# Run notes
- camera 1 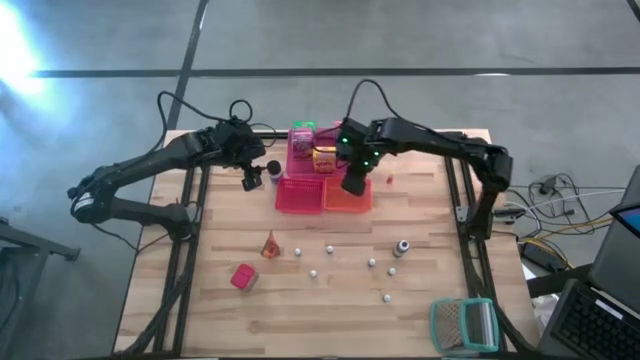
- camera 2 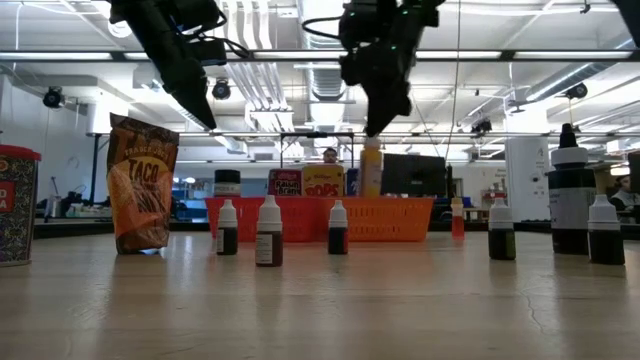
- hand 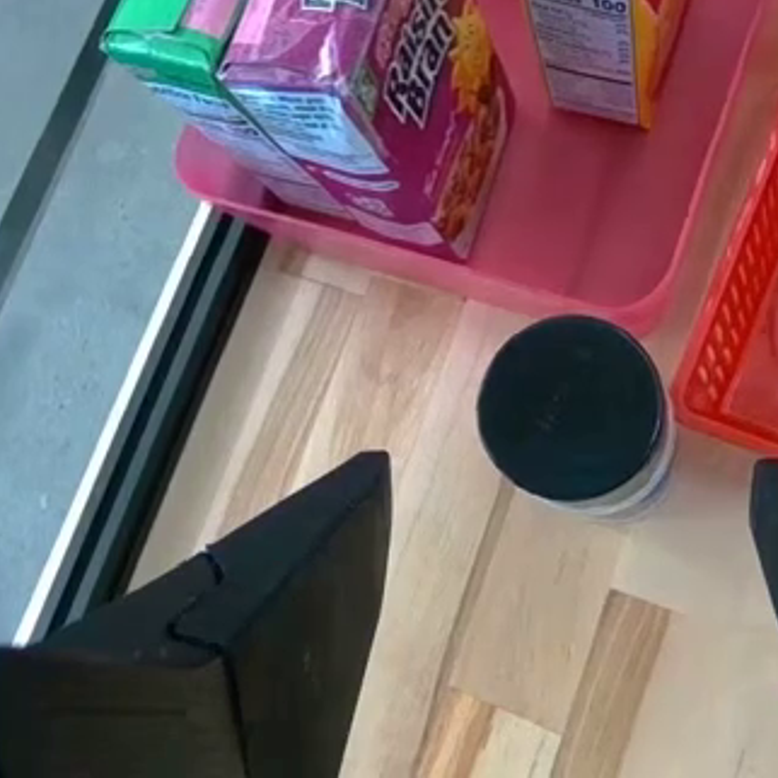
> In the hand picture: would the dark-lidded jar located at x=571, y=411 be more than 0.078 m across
No.
